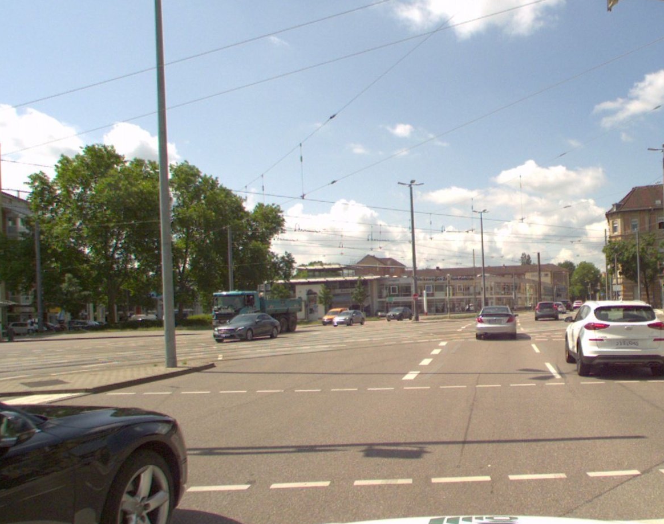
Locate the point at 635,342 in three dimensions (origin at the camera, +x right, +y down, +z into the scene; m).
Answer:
(5.96, 1.53, 9.82)

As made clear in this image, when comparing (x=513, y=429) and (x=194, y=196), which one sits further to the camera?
(x=194, y=196)

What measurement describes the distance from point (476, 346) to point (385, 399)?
35.3 ft

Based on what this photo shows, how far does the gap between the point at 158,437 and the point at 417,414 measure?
4566 mm

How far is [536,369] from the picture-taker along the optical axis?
12235 millimetres

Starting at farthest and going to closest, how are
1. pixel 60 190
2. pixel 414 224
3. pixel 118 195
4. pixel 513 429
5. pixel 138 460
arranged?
pixel 60 190
pixel 118 195
pixel 414 224
pixel 513 429
pixel 138 460

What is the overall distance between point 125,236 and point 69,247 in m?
9.65

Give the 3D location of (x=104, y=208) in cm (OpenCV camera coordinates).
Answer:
(-2173, -505, 6366)

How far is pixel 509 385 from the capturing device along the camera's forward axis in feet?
32.9

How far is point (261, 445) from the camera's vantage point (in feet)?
21.2

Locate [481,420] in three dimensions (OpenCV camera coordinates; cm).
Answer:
(198, 207, 696)

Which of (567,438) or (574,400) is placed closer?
(567,438)

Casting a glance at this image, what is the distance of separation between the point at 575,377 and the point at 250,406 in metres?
6.41

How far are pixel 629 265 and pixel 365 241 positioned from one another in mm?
55482

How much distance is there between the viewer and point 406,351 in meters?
18.4

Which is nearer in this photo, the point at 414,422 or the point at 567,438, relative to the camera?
the point at 567,438

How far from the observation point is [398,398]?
30.4 ft

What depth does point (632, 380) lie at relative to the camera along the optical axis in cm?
981

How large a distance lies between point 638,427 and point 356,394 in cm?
505

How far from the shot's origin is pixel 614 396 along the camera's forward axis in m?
8.14

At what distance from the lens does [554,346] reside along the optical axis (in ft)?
59.0

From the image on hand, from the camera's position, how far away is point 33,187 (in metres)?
69.4

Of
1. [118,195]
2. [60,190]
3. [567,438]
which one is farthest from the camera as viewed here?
[60,190]
